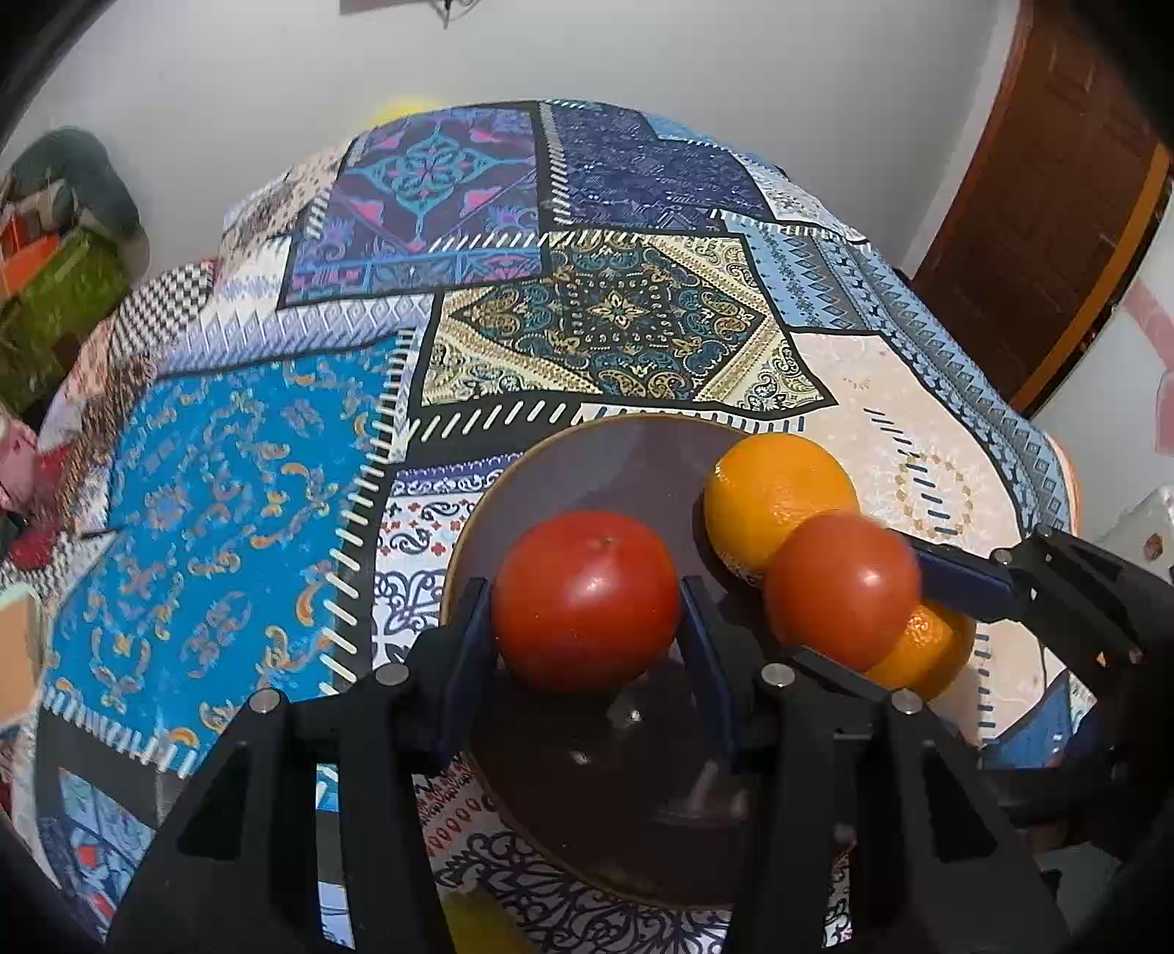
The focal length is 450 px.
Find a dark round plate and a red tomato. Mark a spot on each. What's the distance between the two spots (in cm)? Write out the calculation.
Dark round plate: at (613, 787), depth: about 11.2 cm
Red tomato: at (585, 591), depth: about 9.4 cm
Offset in the image plane: about 6.9 cm
Depth offset = 11.2 - 9.4 = 1.8 cm
Straight-line distance = sqrt(offset in the image plane^2 + depth offset^2) = sqrt(6.9^2 + 1.8^2) = 7.1 cm
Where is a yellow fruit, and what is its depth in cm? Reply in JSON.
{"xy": [772, 481], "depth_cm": 14.9}
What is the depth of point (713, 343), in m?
0.270
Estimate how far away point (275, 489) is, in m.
0.170
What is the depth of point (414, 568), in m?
0.149
